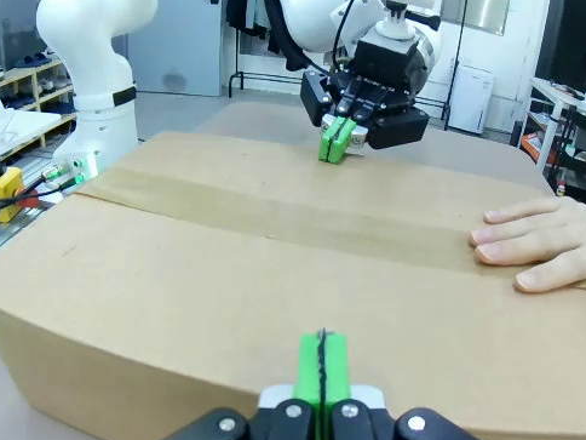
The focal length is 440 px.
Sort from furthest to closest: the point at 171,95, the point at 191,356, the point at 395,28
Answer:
1. the point at 171,95
2. the point at 395,28
3. the point at 191,356

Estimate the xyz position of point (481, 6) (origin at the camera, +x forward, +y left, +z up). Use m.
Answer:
(3.269, -1.654, 1.913)

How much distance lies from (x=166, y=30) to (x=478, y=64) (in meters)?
2.882

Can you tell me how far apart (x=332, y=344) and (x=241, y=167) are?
8.53 inches

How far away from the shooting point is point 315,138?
68.9cm

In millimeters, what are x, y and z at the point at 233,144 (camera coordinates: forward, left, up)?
(368, 52, 65)

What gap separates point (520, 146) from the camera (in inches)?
111.54

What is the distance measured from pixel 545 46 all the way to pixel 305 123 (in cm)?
359.0

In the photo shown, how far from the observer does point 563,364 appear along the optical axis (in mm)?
155

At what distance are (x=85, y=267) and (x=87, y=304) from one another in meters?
0.029

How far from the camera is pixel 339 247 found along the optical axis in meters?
0.242

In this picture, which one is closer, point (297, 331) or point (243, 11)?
point (297, 331)

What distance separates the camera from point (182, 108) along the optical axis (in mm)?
3555

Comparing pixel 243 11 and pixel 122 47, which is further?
pixel 122 47

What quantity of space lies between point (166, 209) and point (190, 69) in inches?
154.68

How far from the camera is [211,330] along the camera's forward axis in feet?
0.568

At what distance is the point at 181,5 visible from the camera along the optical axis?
138.23 inches

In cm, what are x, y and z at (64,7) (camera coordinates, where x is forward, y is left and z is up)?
(51.9, 33.3, 31.4)

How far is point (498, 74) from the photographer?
3520 millimetres

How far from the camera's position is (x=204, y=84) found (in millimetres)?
3873

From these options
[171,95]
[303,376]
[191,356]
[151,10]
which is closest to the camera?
[303,376]

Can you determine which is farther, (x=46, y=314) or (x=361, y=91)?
(x=361, y=91)

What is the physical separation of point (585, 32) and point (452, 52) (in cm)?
129.8
